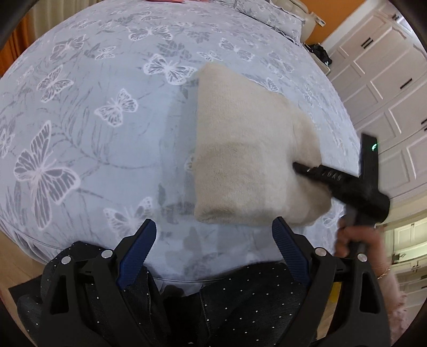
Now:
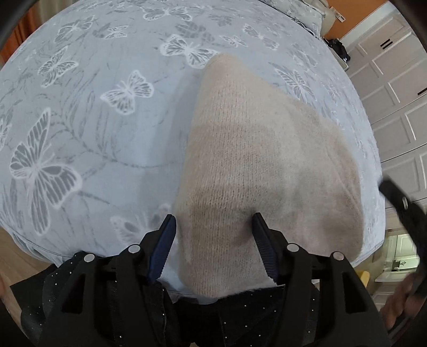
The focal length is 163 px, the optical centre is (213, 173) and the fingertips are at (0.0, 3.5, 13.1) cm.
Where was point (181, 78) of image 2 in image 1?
[160, 94]
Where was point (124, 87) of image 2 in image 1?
[113, 103]
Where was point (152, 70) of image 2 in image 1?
[137, 88]
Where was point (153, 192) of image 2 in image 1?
[138, 188]
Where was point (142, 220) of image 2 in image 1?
[129, 211]
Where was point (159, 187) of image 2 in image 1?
[143, 184]
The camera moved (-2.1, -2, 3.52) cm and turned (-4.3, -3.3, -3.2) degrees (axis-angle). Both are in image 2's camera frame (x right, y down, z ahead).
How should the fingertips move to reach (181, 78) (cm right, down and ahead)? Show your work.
Match in image 1: (160, 94)
Lens distortion: too large to triangulate
Depth by eye ≈ 21.0 cm
Right of the camera ≈ -4.7 cm
Down from the camera ≈ -14.0 cm
From the fingertips = (right, down, depth) − fingertips = (-4.7, -14.0, 21.0) − (0.0, 3.5, 13.1) = (-4.7, -17.5, 7.9) cm
Would the fingertips close on that exact spot? no
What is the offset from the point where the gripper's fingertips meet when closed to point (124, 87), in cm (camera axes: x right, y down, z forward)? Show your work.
Match in image 1: (113, 103)
Lens distortion: too large to triangulate
Depth by eye ≈ 17.7 cm
Right of the camera ≈ -12.1 cm
Down from the camera ≈ -11.7 cm
From the fingertips = (right, down, depth) − fingertips = (-12.1, -11.7, 17.7) − (0.0, 3.5, 13.1) = (-12.1, -15.2, 4.6) cm
Would the fingertips close on that exact spot? no
